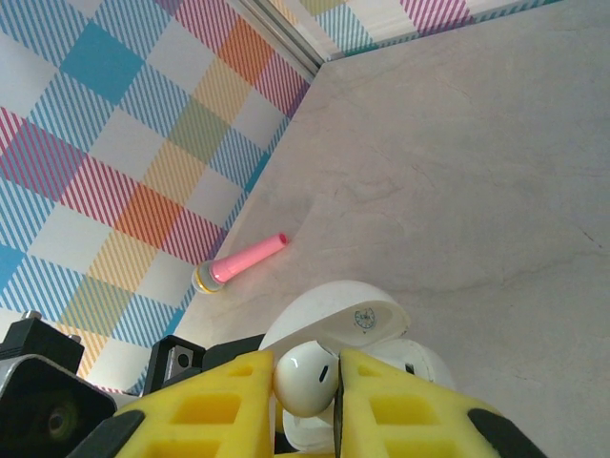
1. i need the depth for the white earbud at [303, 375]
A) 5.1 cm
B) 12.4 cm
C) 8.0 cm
C
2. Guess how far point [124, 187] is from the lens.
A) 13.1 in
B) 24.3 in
B
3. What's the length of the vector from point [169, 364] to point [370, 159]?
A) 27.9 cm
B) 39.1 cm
B
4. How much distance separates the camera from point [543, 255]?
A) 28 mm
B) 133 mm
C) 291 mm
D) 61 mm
C
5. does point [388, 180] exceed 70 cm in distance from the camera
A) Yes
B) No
B
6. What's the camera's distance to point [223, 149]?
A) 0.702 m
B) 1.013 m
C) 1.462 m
A
